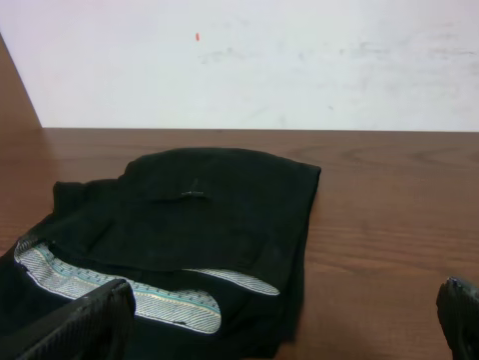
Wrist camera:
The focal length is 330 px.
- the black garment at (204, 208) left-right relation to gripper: Left
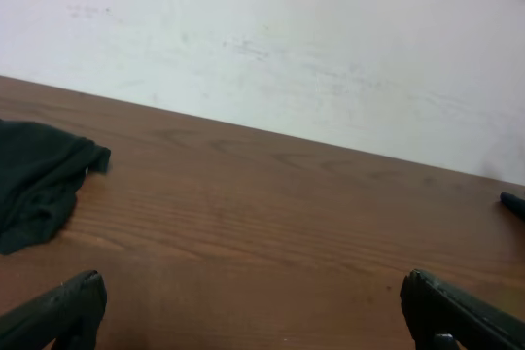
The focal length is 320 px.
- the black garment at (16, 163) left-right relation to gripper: Left
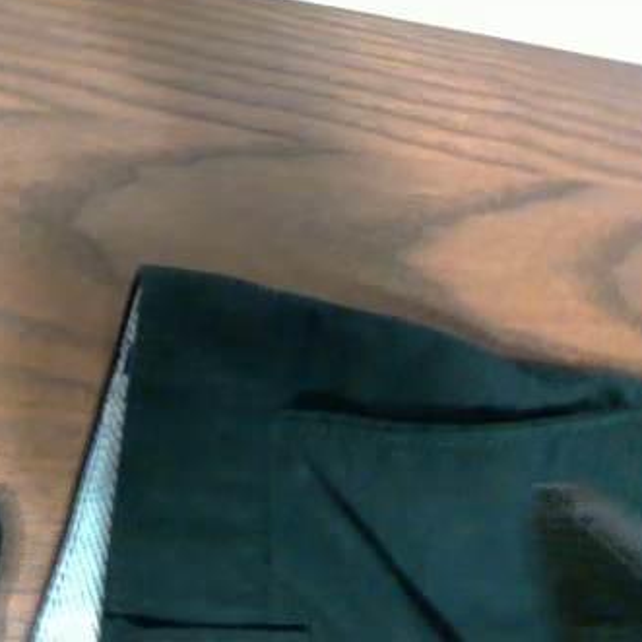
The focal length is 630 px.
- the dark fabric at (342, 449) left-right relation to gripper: Right
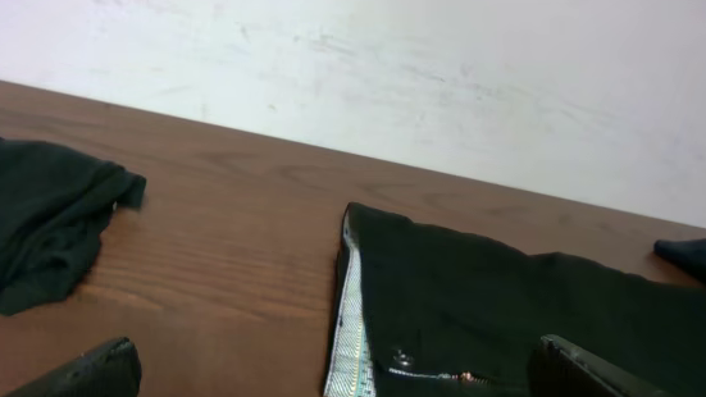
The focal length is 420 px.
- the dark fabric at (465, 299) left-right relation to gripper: Right
